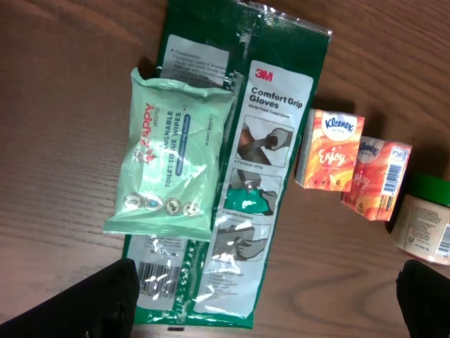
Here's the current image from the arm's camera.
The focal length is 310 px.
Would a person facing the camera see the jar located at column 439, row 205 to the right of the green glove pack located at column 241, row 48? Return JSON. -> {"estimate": "no"}
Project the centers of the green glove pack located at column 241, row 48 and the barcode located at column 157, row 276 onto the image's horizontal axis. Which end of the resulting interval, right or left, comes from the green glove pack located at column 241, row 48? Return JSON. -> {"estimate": "right"}
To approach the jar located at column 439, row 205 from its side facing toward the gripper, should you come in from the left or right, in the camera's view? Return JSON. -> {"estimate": "left"}
